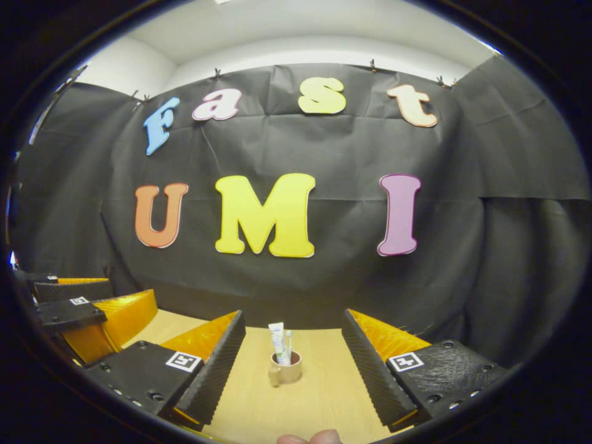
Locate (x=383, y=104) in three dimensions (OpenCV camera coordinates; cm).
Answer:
(36.8, -57.0, 63.6)

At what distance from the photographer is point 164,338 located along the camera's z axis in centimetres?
45.3

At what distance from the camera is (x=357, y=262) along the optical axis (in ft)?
2.032

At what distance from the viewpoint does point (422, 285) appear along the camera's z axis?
604mm

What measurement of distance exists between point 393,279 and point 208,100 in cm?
114.6

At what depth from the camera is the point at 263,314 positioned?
63.4cm

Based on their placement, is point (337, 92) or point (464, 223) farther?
point (337, 92)

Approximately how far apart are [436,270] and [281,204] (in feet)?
2.128

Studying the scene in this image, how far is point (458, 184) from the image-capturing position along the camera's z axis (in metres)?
0.574

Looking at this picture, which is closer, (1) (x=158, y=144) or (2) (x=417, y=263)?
(2) (x=417, y=263)

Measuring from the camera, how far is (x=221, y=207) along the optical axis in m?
0.663

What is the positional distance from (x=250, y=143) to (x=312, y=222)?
402mm

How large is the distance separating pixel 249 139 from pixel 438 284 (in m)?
0.973

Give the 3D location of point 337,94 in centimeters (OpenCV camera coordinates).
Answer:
(17.2, -60.6, 65.0)

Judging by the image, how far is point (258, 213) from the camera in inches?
25.74

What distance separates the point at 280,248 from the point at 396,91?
3.039 ft

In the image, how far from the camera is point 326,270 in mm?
623

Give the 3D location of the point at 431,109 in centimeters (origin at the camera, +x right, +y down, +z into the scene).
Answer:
(60.9, -58.4, 58.2)

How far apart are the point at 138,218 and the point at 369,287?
3.256ft

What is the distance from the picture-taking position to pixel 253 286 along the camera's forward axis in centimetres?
63.2
